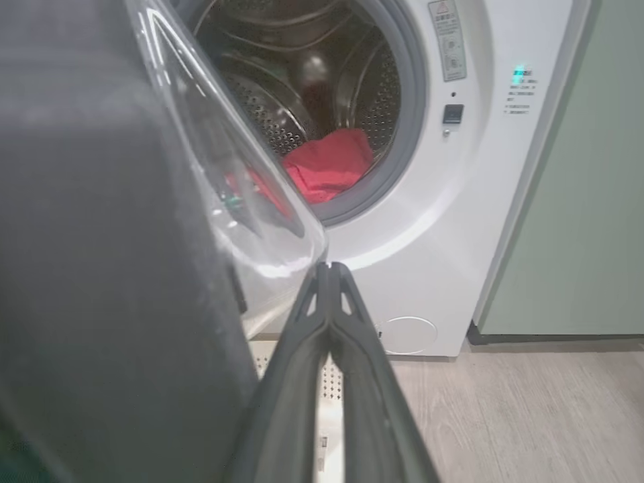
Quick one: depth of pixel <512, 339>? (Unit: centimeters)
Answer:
65.3
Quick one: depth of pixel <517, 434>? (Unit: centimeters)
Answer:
54.7
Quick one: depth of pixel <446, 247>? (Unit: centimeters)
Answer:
49.3
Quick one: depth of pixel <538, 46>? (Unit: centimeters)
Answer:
33.8
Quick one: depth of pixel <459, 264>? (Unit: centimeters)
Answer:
51.1
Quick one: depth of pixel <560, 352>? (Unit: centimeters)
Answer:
68.4
